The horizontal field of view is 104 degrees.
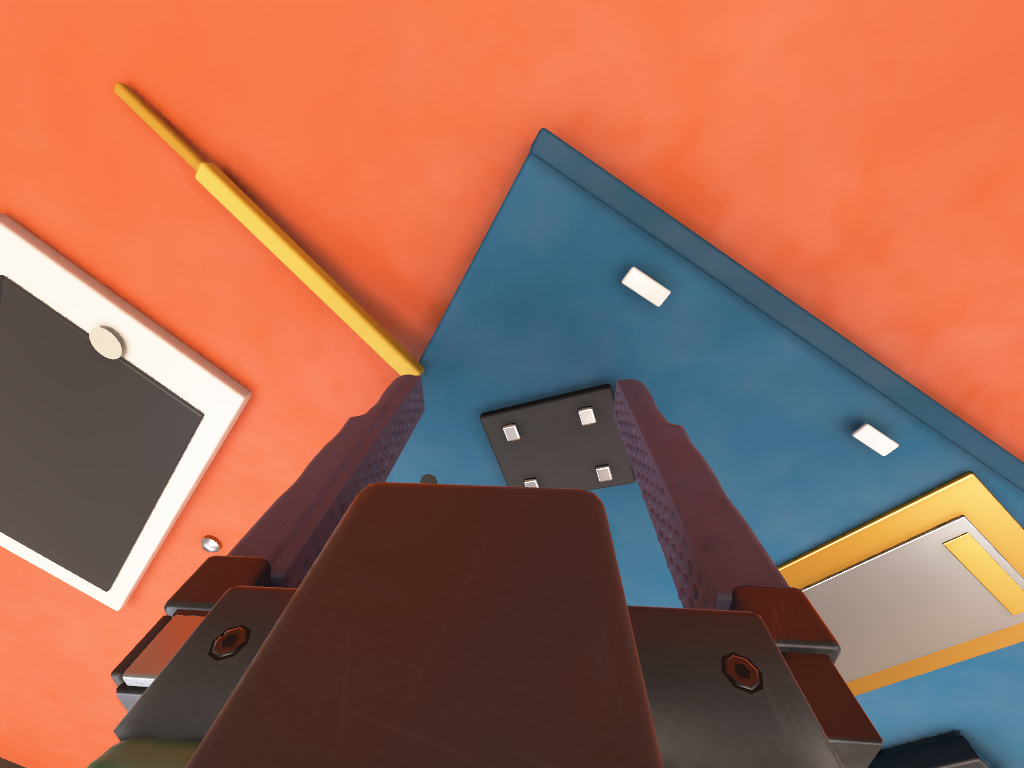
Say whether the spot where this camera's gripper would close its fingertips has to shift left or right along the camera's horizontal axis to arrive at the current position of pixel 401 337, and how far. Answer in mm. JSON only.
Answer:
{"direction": "left", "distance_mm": 64}

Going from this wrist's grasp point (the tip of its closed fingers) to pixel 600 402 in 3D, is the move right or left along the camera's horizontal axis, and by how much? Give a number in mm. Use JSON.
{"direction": "right", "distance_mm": 41}

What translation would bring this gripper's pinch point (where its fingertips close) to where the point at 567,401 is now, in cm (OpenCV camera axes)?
(2.5, 0.4, 2.8)

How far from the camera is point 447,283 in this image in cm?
20.4

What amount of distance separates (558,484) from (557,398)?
5.3 cm

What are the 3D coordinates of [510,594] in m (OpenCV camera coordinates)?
(0.000, 0.019, 0.036)

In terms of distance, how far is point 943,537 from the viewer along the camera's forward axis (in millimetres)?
202

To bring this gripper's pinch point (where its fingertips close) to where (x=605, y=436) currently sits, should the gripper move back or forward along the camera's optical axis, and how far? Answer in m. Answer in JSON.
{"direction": "forward", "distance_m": 0.034}

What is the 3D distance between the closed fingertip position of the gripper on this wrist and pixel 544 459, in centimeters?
5.9

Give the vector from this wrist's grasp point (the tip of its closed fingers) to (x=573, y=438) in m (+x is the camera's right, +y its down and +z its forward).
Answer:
(0.029, 0.024, 0.037)

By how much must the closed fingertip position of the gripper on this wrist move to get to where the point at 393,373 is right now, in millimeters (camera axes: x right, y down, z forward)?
(-72, -11, 63)

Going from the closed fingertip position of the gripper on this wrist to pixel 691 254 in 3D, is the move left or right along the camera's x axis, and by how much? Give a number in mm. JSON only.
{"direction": "right", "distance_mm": 71}

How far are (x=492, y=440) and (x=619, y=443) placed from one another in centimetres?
6.6

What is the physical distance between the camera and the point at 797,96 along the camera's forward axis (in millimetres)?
153

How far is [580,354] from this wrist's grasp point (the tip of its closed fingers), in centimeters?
4.3

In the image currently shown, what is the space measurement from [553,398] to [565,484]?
53 millimetres

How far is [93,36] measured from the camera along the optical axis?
0.583ft

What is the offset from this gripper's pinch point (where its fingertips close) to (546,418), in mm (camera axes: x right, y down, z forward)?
(15, 13, 34)

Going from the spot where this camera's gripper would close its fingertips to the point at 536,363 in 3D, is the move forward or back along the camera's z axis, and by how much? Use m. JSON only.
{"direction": "forward", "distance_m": 0.028}

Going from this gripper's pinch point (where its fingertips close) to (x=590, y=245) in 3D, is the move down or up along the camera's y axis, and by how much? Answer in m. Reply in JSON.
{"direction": "up", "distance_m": 0.064}
